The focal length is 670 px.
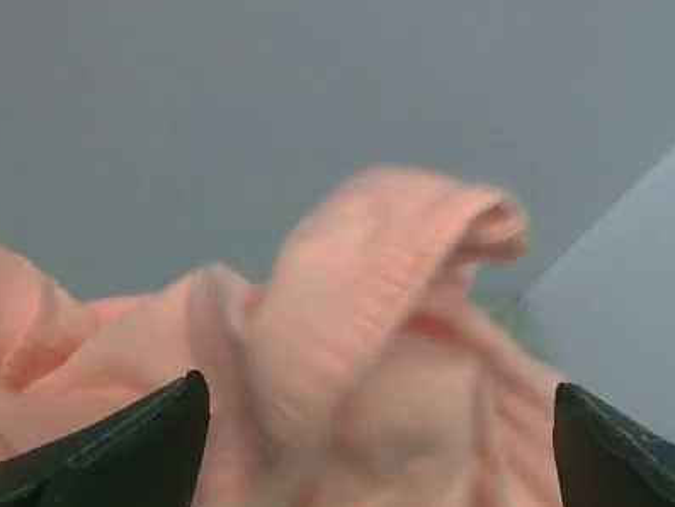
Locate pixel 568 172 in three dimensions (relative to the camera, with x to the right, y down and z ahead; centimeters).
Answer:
(26.3, -9.2, 74.4)

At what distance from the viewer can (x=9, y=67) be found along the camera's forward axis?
394 mm

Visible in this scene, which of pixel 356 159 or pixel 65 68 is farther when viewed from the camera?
pixel 356 159

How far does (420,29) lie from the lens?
0.492 metres

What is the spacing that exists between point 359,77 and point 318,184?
10.9 centimetres

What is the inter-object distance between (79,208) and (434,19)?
0.287 m

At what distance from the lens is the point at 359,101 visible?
0.524 meters

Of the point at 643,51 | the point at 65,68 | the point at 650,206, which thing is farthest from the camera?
the point at 650,206

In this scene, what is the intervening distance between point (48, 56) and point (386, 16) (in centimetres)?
21.5

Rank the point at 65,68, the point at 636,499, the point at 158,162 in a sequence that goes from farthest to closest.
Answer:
the point at 158,162 → the point at 65,68 → the point at 636,499

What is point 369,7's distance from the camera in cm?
46.0

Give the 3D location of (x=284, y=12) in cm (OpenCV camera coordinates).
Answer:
(-3.2, -15.0, 43.7)

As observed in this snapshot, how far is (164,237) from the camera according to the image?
0.554 metres

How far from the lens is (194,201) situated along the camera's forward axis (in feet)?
1.759

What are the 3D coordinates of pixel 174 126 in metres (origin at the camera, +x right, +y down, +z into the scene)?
(-0.109, -0.084, 0.471)

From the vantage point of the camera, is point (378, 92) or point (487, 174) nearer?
point (378, 92)

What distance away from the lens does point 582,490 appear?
0.118 metres

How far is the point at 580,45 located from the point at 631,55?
0.077m

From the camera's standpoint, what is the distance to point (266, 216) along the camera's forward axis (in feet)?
1.918

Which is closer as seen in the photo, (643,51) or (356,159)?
(356,159)

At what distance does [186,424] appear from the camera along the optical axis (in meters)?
0.135

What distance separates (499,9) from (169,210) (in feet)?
0.961

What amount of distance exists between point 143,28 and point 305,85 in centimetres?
12.1
